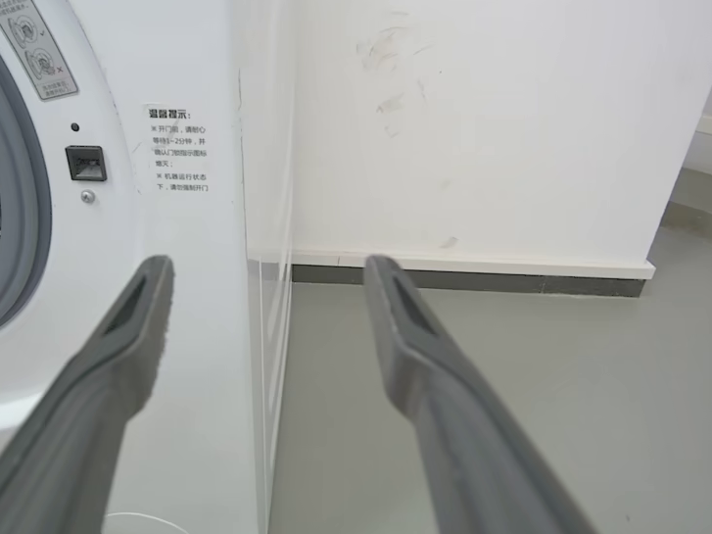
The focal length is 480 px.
### Where along the depth axis is the white wall at 471,72, counting from the camera (inches)? Round it. Return JSON.
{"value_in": 32}

### how far behind point 201,115, depth-wise, is the dark baseboard at 471,279 (inches)? Round it. Return JSON.
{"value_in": 30}

### Checking: how far is point 540,296 from my camera right now (inches)? Round it. Return JSON.
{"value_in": 41}

### Which would the camera see as farther away: point 330,331 or point 373,524? Return JSON.
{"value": "point 330,331"}

### how far away is point 112,159 from the camera in this shot
Use inches. Round it. Return JSON.
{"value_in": 10}

### Figure out whether point 681,254 or point 679,363 is nearer the camera. Return JSON.
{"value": "point 679,363"}

### dist the white wall at 471,72 to point 373,524 (inches)? Round it. Return JSON.
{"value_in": 27}

